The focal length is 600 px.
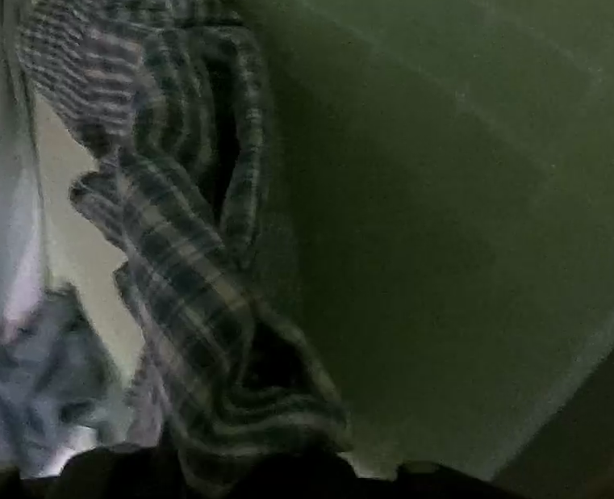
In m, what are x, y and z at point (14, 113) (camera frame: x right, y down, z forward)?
(-0.340, -0.166, 0.637)

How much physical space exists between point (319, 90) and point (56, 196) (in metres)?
0.517

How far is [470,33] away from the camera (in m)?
0.210

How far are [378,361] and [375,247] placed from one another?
0.217 ft

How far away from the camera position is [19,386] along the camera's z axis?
766 millimetres

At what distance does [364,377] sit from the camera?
0.333 metres

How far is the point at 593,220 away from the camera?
7.84 inches

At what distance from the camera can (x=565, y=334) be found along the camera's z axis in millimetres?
225

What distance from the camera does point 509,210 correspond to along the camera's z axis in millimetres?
226

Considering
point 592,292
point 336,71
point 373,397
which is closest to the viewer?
point 592,292

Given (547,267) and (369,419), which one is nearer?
(547,267)

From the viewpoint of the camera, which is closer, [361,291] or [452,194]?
[452,194]

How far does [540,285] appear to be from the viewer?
0.747 feet

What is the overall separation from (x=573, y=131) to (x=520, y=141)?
23 millimetres

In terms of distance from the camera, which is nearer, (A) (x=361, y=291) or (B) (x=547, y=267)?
(B) (x=547, y=267)

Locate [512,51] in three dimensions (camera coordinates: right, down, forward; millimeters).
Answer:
(76, -71, 199)

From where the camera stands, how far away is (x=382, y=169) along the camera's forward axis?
0.271m

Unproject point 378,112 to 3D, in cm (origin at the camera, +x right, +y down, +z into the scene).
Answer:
(3.2, -6.0, 26.0)

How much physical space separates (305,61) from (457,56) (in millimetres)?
88

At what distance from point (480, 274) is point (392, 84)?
8.8 cm

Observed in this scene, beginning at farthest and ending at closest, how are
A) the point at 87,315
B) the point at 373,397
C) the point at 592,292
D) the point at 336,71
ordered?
the point at 87,315
the point at 373,397
the point at 336,71
the point at 592,292

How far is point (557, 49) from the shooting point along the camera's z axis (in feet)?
0.609

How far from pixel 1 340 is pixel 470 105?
87.1 cm
